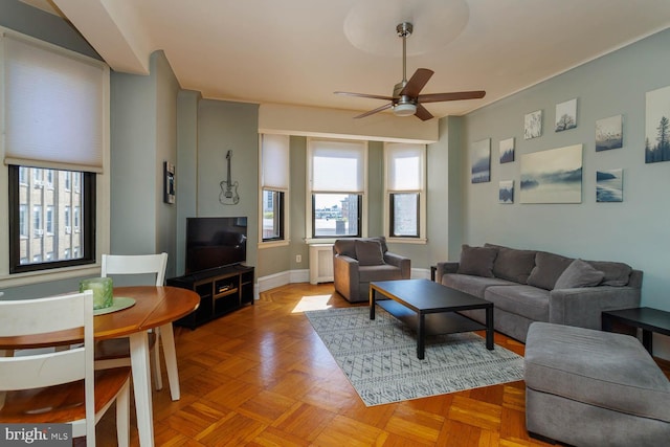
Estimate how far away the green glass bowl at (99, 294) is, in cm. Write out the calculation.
Edges: (79, 292), (113, 292)
Actual size ≈ 16.5 cm
Size in pixels = 113 - 79 = 34 px
Focal length ≈ 340 px
Distance from the camera = focal length × actual size / size in pixels = 340 × 16.5 / 34 = 165.0 cm
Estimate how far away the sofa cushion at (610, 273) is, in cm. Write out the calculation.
Edges: (591, 265), (631, 268)
Actual size ≈ 34.8 cm
Size in pixels = √((631 - 591)² + (268 - 265)²) = 40 px
Distance from the camera = focal length × actual size / size in pixels = 340 × 34.8 / 40 = 295.8 cm
